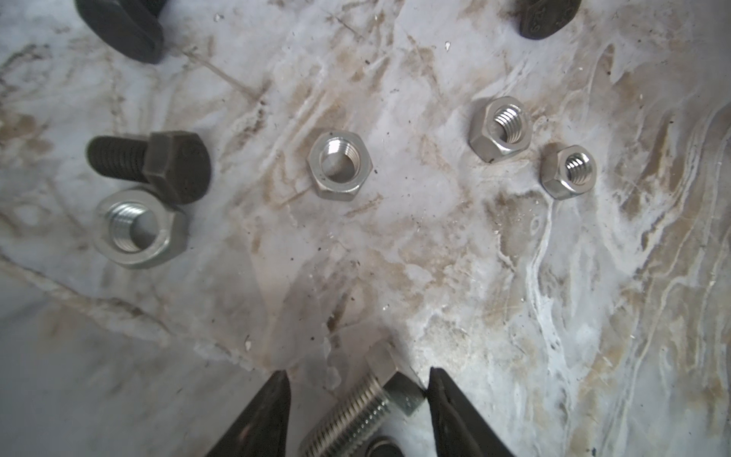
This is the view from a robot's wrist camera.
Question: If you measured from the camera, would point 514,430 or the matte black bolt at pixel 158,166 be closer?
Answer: the matte black bolt at pixel 158,166

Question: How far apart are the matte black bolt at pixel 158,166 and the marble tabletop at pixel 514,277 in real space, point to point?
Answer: 14.6 cm

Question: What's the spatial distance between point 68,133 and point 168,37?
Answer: 5.0 cm

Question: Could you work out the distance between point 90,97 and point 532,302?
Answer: 20.1 cm

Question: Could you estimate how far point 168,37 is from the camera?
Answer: 10.3 cm

